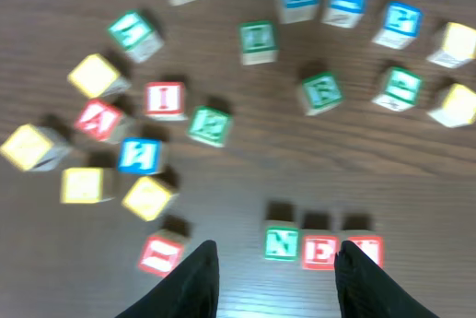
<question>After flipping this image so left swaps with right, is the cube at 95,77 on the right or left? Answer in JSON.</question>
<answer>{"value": "right"}</answer>
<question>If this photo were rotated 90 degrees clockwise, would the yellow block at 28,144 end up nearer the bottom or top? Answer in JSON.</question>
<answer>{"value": "top"}</answer>
